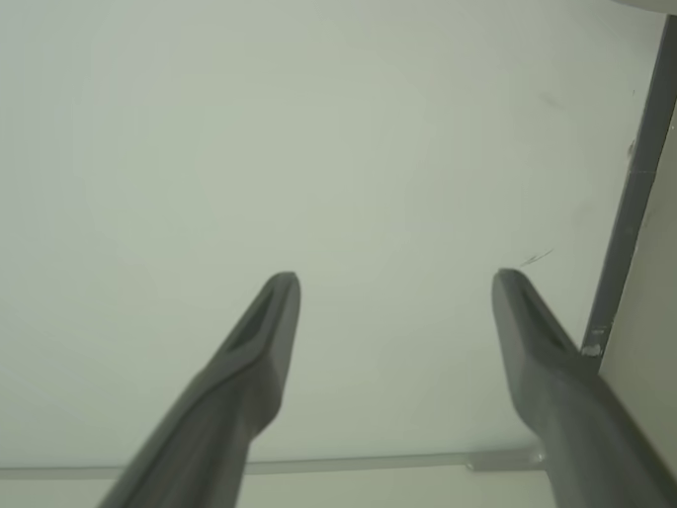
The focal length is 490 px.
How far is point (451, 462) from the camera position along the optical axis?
1038mm

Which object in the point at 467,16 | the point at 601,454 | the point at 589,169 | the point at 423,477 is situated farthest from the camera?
the point at 423,477

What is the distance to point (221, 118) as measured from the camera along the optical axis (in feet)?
2.403

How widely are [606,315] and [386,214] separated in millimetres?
468

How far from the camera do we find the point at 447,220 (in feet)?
2.643

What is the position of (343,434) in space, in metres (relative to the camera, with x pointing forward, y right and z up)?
(1.033, 0.011, -0.395)

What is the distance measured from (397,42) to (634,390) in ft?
2.279

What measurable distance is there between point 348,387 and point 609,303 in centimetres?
52.7

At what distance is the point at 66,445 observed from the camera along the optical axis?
3.412ft

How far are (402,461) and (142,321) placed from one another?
2.061ft

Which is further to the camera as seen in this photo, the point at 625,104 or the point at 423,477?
the point at 423,477

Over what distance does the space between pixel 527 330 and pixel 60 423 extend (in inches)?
45.63

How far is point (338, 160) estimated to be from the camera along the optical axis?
2.501ft

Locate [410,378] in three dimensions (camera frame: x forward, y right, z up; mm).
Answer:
(960, 147, -251)

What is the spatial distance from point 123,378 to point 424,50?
791mm

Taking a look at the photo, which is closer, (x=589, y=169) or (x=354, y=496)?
(x=589, y=169)

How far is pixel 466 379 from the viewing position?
0.959 metres

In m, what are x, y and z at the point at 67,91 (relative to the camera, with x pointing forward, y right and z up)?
(0.707, -0.365, 0.218)

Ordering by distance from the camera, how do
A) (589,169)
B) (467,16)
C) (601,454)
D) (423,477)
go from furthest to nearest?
(423,477), (589,169), (467,16), (601,454)

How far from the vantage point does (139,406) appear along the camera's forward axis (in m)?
0.989

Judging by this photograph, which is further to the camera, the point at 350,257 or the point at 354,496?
the point at 354,496

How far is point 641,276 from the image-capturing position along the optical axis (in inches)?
31.32

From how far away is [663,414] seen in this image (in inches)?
28.59
